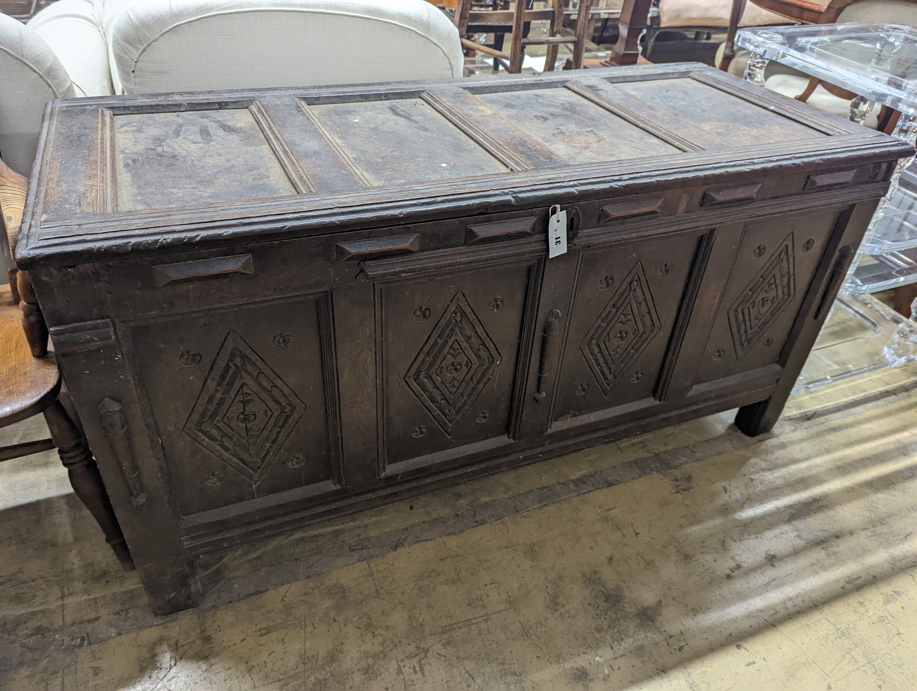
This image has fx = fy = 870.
[request] How big is the carved oak chest seen at (x=422, y=283) along its longest side, in feet?
[reply] 4.4 feet or so.
[request] How long does the panelled lid seen at (x=396, y=153) measure from end to end, in feet?
[reply] That's around 4.5 feet.
[request] How wide does the front panel with diamond carving seen at (x=238, y=400) measure, in feet?
[reply] Looks like 0.9 feet.
